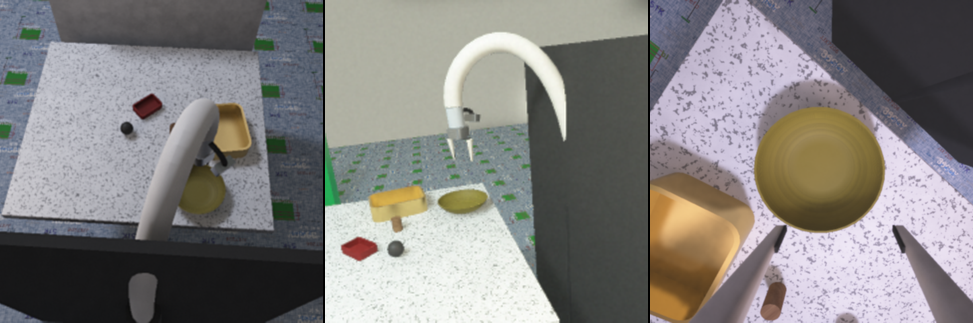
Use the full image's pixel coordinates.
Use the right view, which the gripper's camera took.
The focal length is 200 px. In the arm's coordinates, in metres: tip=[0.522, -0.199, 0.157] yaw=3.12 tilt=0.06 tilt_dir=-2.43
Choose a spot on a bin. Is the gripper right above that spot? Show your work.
Bin: at (679, 244)
Spot straight below the gripper: (834, 165)
Offset right in the image ≈ -0.237 m
Offset up in the image ≈ -0.121 m
Image right, in the arm's axes = (cos(yaw), sin(yaw)) = (cos(3.12), sin(3.12)) = (-1.000, 0.022)
Image up, in the arm's axes = (-sin(yaw), cos(yaw)) = (-0.022, -1.000)
Move = offset right · image right + offset up · image up = -0.237 · (-1.000, 0.022) + (-0.121) · (-0.022, -1.000) = (0.240, 0.116) m
New position = tip + move = (0.522, -0.199) + (0.240, 0.116) = (0.762, -0.083) m
Distance to move = √(0.240² + 0.116²) = 0.267 m
Lined up (within 0.02 m)? 0.267 ≥ 0.02, so no
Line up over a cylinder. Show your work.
Cylinder: at (773, 301)
Spot straight below the gripper: (834, 165)
Offset right in the image ≈ -0.093 m
Offset up in the image ≈ -0.197 m
Image right, in the arm's axes = (cos(yaw), sin(yaw)) = (cos(3.12), sin(3.12)) = (-1.000, 0.022)
Image up, in the arm's axes = (-sin(yaw), cos(yaw)) = (-0.022, -1.000)
Move = offset right · image right + offset up · image up = -0.093 · (-1.000, 0.022) + (-0.197) · (-0.022, -1.000) = (0.097, 0.195) m
New position = tip + move = (0.522, -0.199) + (0.097, 0.195) = (0.619, -0.004) m
Distance to move = √(0.097² + 0.195²) = 0.218 m
Lined up already (within 0.02 m)? 0.218 ≥ 0.02, so no
